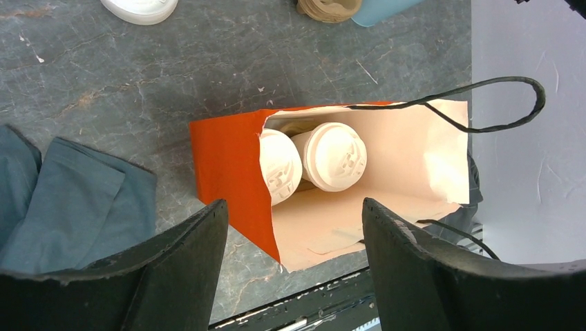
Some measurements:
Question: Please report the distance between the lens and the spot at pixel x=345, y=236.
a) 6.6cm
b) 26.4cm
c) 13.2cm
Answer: b) 26.4cm

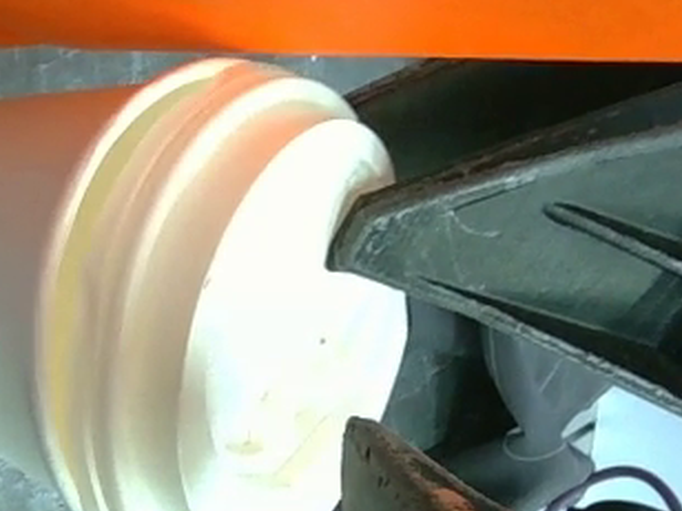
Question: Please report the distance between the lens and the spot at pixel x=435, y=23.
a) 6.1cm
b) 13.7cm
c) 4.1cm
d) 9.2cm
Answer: b) 13.7cm

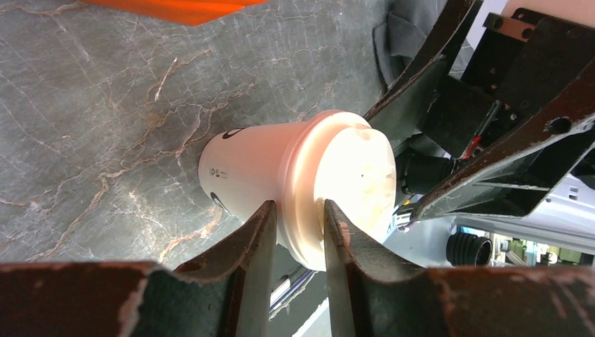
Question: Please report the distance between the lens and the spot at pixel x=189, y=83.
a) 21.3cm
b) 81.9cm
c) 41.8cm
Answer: a) 21.3cm

